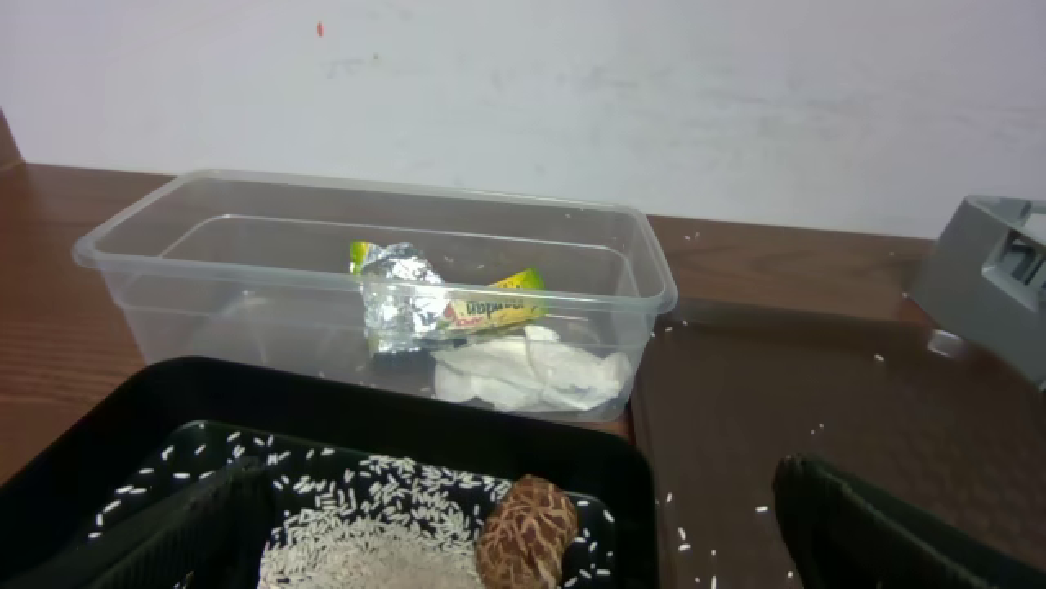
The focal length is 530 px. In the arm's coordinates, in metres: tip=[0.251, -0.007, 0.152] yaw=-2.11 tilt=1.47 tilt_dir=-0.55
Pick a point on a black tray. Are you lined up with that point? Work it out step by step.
Black tray: at (193, 400)
Going straight down, the gripper lands: below the image
Offset right in the image ≈ -0.173 m
Offset up in the image ≈ 0.157 m
Image right, in the arm's axes = (cos(yaw), sin(yaw)) = (cos(-2.11), sin(-2.11)) = (-0.513, -0.858)
Image up, in the arm's axes = (-sin(yaw), cos(yaw)) = (0.858, -0.513)
Move = offset right · image right + offset up · image up = -0.173 · (-0.513, -0.858) + 0.157 · (0.858, -0.513) = (0.223, 0.068) m
New position = tip + move = (0.251, -0.007) + (0.223, 0.068) = (0.474, 0.061) m
Length of the move = √(0.223² + 0.068²) = 0.233 m
Lined up (within 0.02 m)? 0.233 ≥ 0.02, so no
